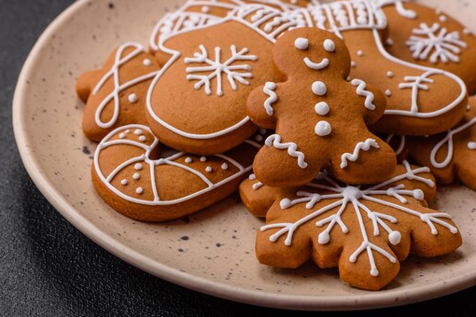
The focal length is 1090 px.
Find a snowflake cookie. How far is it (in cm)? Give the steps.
Pixel: (356, 227)
Edges: (259, 230), (453, 221)
Span in pixels = sqrt((453 - 259)^2 + (230 - 221)^2) = 194 px
Physical span ≈ 7.1 cm
Distance from the camera = focal length * physical span / span in pixels = 1090 * 7.1 / 194 = 39.9 cm
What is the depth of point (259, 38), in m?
0.436
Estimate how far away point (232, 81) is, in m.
0.424
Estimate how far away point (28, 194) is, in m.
0.462
